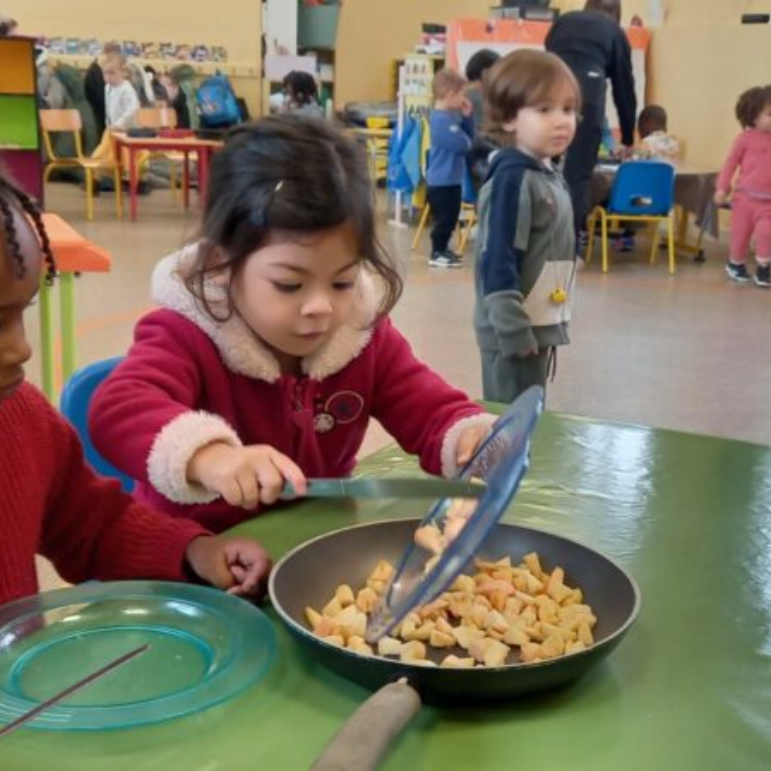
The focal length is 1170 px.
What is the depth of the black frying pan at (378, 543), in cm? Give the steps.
Edge pixels: (269, 592), (639, 611)
Actual span: about 33.4 cm
Apparent span = sqrt((639 - 269)^2 + (611 - 592)^2) = 370 px
Distance from the camera = focal length * actual span / apparent span = 1170 * 33.4 / 370 = 105.6 cm
